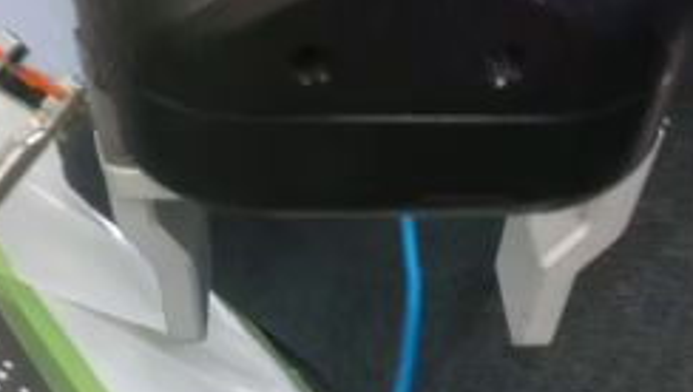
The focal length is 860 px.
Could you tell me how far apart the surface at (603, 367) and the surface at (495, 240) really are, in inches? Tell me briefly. The surface at (495, 240) lies at a distance from the surface at (603, 367) of about 6.8 in.
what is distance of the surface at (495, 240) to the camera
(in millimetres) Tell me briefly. Along the camera's viewing axis, the surface at (495, 240) is 806 mm out.
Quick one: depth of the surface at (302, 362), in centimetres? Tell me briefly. From the viewpoint of this photo, the surface at (302, 362) is 93.0 cm away.
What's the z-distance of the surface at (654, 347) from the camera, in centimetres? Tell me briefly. The camera sees the surface at (654, 347) at a depth of 66.5 cm.
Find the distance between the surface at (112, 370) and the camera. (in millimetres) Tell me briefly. The surface at (112, 370) sits 538 mm from the camera.
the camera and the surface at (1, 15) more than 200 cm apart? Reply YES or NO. NO
